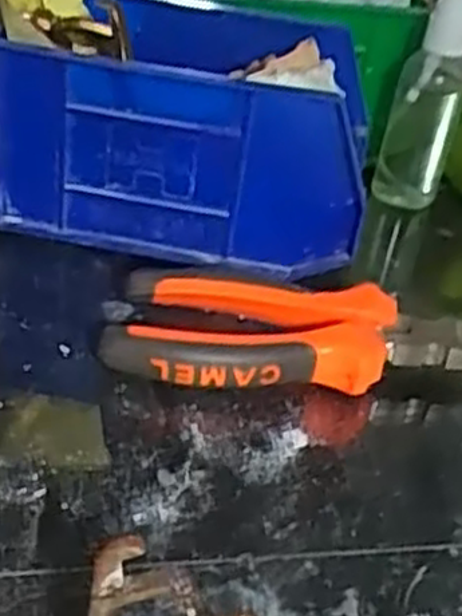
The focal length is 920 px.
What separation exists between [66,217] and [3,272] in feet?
0.13

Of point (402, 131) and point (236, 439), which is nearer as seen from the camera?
point (236, 439)

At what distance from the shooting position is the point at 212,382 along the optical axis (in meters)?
0.35

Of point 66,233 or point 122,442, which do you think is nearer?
point 122,442

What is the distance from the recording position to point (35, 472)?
0.31 meters

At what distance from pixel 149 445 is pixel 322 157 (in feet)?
0.47

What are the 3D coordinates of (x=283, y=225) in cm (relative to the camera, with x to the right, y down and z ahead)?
(2.3, -3.6, 41.8)

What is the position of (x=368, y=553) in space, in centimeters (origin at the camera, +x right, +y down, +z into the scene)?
(4.5, 8.1, 30.1)

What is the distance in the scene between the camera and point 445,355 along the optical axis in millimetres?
376

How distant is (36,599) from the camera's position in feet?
0.87

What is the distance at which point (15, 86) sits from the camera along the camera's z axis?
0.41 metres

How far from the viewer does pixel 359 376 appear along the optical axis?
1.174 ft

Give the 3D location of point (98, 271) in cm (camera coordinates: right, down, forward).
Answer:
(-5.9, -1.6, 41.5)

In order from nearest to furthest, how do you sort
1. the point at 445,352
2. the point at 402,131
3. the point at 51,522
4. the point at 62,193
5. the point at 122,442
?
the point at 51,522, the point at 122,442, the point at 445,352, the point at 62,193, the point at 402,131

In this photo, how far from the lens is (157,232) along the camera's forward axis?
42.8 cm

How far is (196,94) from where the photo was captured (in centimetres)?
38.8

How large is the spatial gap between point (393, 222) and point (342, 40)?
0.370ft

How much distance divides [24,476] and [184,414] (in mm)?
68

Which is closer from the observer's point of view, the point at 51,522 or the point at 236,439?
the point at 51,522

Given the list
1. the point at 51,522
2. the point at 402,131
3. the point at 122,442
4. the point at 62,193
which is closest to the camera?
the point at 51,522

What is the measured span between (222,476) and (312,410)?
0.06m

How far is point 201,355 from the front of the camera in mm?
347

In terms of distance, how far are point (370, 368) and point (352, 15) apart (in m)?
0.22
